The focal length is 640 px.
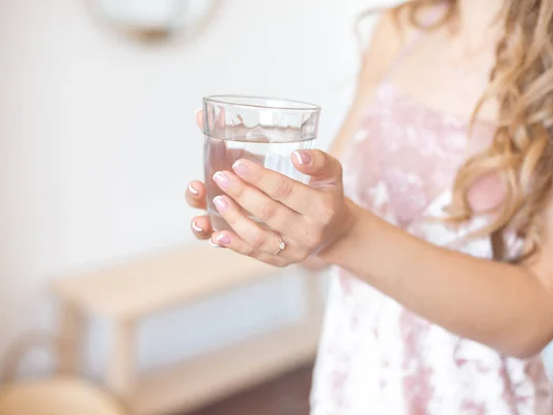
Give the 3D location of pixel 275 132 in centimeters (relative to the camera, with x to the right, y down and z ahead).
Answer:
(0, -6, 55)

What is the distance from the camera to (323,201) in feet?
1.70

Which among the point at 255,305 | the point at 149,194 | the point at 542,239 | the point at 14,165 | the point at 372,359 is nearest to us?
the point at 542,239

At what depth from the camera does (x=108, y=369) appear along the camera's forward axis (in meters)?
1.82

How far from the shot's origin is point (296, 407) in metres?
2.12

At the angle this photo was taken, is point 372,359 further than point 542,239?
Yes

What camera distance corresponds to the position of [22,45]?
5.30 feet

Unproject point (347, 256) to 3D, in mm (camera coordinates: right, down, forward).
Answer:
(67, 47, 601)

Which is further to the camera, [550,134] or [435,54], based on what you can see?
[435,54]

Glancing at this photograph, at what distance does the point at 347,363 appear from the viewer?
880mm

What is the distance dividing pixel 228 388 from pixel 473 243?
138 centimetres

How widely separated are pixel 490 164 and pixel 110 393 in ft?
4.26

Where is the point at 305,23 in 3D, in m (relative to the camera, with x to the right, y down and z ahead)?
(0.10, -0.65, 2.23)

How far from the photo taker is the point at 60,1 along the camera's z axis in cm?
166

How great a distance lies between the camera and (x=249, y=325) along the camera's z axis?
233 centimetres

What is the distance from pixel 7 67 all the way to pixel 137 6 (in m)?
0.40

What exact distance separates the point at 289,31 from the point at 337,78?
0.93 feet

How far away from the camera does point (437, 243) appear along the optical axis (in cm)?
80

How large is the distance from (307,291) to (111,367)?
0.86m

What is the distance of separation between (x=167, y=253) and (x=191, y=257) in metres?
0.08

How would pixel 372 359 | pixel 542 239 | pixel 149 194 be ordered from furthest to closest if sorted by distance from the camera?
pixel 149 194 → pixel 372 359 → pixel 542 239

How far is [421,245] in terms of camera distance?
633 millimetres

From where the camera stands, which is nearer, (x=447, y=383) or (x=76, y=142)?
(x=447, y=383)
